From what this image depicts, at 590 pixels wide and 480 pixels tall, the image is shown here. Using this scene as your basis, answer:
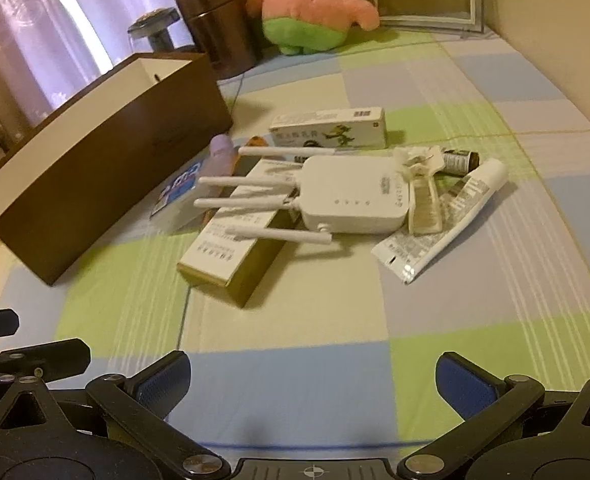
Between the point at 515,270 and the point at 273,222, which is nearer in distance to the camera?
the point at 515,270

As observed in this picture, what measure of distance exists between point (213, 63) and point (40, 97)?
156.4cm

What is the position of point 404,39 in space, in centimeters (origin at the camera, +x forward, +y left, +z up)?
(57.2, -18.4, 34.9)

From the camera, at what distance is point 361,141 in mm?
391

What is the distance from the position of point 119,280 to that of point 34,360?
0.246 meters

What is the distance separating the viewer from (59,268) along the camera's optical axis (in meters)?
0.410

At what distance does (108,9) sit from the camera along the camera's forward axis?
1.303m

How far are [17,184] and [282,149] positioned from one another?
1.609 feet

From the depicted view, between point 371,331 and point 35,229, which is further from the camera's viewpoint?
point 35,229

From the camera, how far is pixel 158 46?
62.2 centimetres

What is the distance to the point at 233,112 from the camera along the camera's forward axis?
21.54 inches

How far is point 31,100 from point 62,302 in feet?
6.007

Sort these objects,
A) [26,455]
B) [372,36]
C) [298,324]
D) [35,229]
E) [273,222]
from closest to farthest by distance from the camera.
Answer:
1. [26,455]
2. [298,324]
3. [273,222]
4. [35,229]
5. [372,36]

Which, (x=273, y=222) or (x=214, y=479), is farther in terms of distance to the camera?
(x=273, y=222)

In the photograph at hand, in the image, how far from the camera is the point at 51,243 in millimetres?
391

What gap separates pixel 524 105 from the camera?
382 mm

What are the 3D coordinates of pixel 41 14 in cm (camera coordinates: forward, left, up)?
(123.6, 118.4, 106.7)

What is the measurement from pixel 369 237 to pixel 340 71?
0.344 m

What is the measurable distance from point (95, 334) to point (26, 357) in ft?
0.712

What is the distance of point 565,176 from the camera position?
0.299m

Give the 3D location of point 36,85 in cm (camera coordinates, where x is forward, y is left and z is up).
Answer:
(150.4, 133.5, 81.2)

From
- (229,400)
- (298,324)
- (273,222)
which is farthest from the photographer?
(273,222)

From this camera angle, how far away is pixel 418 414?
21.3 cm
